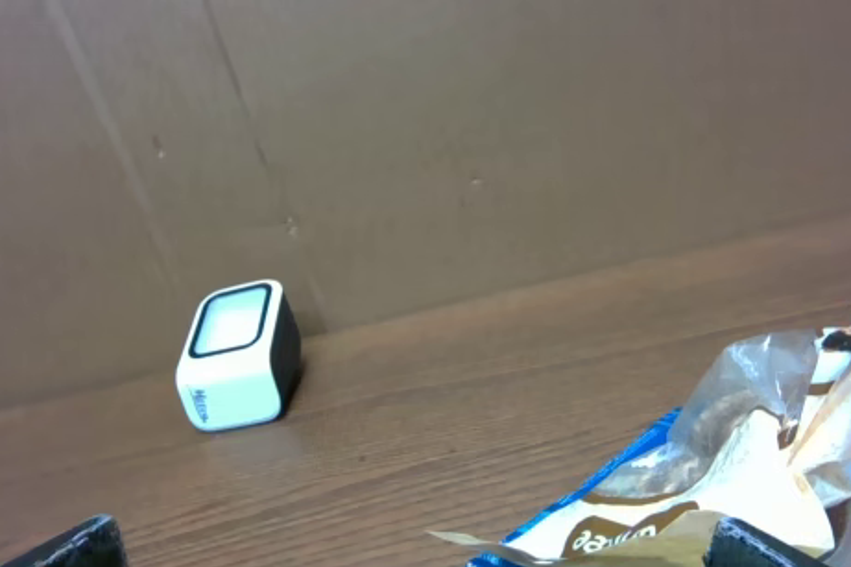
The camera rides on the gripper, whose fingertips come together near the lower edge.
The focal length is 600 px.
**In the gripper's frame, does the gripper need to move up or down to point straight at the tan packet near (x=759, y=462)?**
down

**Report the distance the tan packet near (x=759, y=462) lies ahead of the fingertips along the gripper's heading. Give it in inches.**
3.3in

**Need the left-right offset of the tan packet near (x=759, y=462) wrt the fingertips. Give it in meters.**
right by 0.110m

